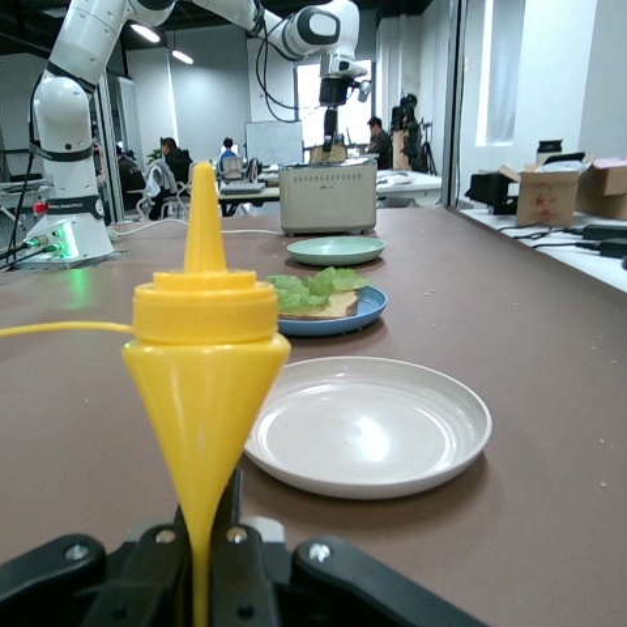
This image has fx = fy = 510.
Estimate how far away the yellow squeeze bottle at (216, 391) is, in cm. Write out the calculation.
Real size: about 3.3 cm
Edges: (148, 409), (274, 376)
Size in pixels = sqrt((274 - 148)^2 + (409 - 376)^2) = 130 px
Distance = focal length * real size / size in pixels = 510 * 3.3 / 130 = 12.9 cm
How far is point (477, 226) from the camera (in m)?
1.304
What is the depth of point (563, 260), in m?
0.927
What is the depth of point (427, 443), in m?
0.373
